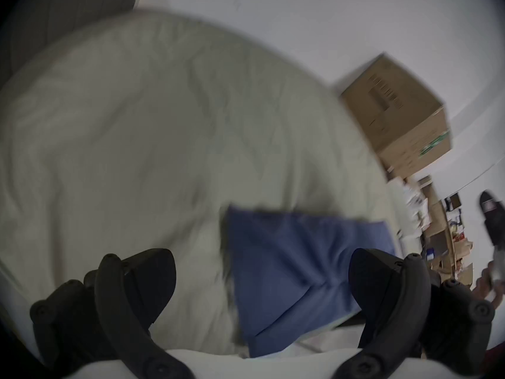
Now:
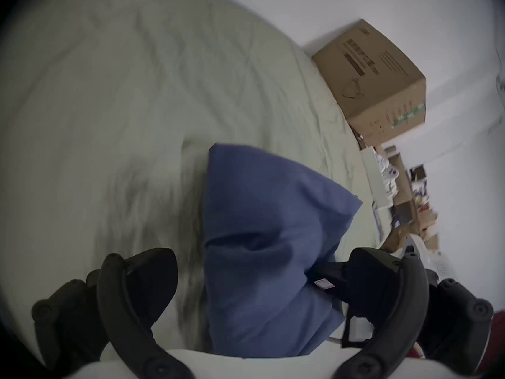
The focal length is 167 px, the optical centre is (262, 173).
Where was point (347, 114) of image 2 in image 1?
[376, 147]
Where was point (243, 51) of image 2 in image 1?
[275, 101]
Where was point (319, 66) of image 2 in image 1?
[349, 102]
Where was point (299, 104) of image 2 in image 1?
[322, 144]
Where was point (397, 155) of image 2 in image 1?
[430, 185]
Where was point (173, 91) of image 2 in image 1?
[223, 138]
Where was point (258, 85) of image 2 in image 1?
[286, 130]
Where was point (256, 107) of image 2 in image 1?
[283, 149]
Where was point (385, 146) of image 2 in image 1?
[419, 176]
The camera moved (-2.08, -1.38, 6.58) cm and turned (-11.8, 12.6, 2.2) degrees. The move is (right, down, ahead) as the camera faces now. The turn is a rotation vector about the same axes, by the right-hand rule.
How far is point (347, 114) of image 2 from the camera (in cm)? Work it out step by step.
In image 1: (376, 147)
Lens distortion: too large to triangulate
Estimated depth ~ 75.6 cm
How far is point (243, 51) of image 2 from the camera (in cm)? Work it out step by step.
In image 1: (275, 101)
Lens distortion: too large to triangulate
Estimated depth ~ 26.7 cm
